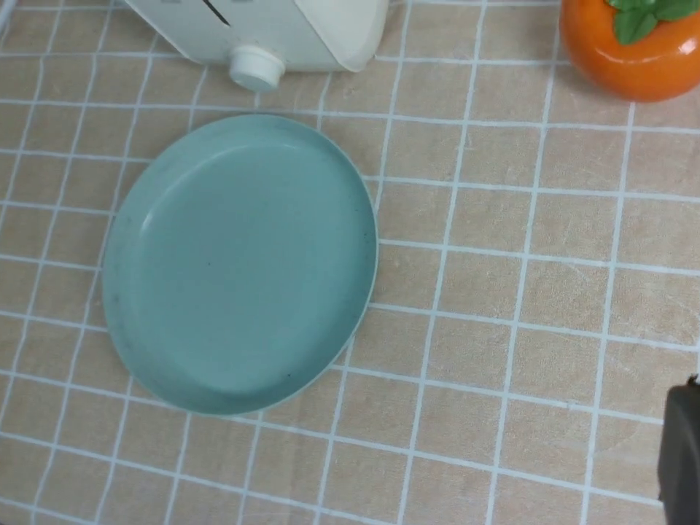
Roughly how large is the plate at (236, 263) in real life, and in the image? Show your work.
Physical size ≈ 18.9 cm
Edge pixels: (146, 389), (331, 142)
Apparent size = √((331 - 146)² + (389 - 142)²) = 309 px
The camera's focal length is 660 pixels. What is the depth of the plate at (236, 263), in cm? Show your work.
Depth = focal length · physical size / apparent size = 660 · 18.9 / 309 = 40.4 cm
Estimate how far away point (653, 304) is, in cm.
35.4
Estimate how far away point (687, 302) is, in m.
0.350
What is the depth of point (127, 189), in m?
0.469
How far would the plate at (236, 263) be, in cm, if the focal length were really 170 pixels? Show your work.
Depth = focal length · physical size / apparent size = 170 · 18.9 / 309 = 10.4 cm
